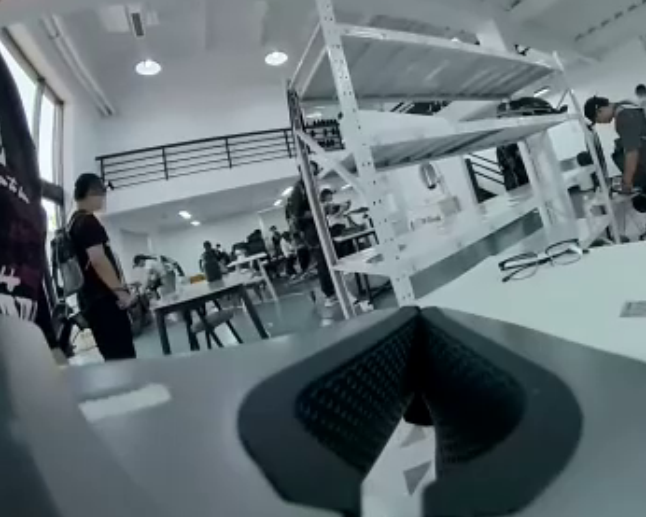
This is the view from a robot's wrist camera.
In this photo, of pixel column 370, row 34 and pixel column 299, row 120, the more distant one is pixel column 299, row 120.
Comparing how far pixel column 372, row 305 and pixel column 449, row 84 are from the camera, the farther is pixel column 372, row 305.
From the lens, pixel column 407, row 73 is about 1.18 m away.
